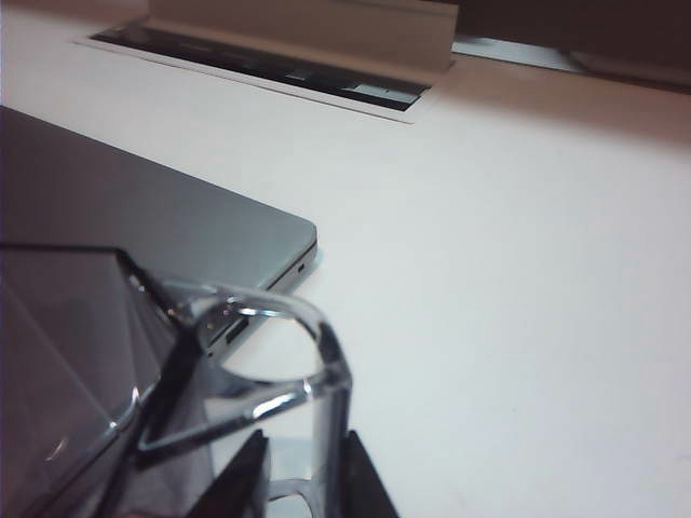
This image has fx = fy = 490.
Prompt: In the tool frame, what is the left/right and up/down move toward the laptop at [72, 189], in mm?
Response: You'd move 146 millimetres to the left and 27 millimetres down.

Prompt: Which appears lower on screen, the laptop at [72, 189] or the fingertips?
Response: The fingertips are lower in the photo.

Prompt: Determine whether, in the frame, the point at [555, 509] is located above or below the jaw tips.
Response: The point at [555, 509] appears below the jaw tips in the frame.

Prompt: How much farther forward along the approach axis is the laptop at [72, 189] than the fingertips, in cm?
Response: Roughly 18.2 centimetres ahead of the tips.

